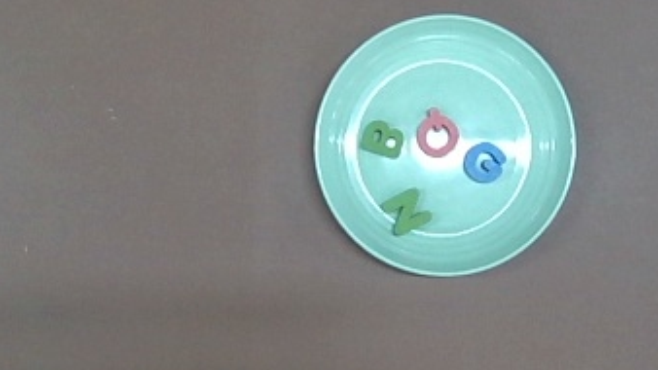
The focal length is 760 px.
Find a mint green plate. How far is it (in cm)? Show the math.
Location: (442, 191)
Edge pixels: (316, 146), (575, 146)
Span in pixels = 575 − 316 = 259 px
Actual span ≈ 19.7 cm
Distance from the camera = focal length × actual span / span in pixels = 760 × 19.7 / 259 = 57.8 cm
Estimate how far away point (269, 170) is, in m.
0.599
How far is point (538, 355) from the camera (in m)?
0.601
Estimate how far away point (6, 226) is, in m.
0.604
